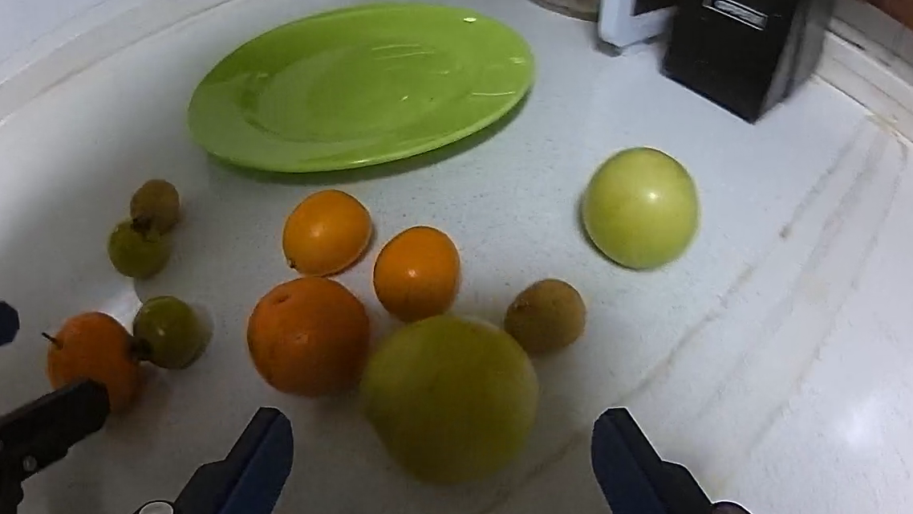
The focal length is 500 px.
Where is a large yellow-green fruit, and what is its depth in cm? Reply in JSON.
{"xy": [450, 386], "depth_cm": 12.1}
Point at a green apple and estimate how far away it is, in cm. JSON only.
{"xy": [642, 198], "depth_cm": 17.4}
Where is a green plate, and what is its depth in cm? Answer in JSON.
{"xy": [356, 86], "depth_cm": 29.9}
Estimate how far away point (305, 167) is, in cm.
22.4
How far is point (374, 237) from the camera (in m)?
0.218
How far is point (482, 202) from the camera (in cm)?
22.9
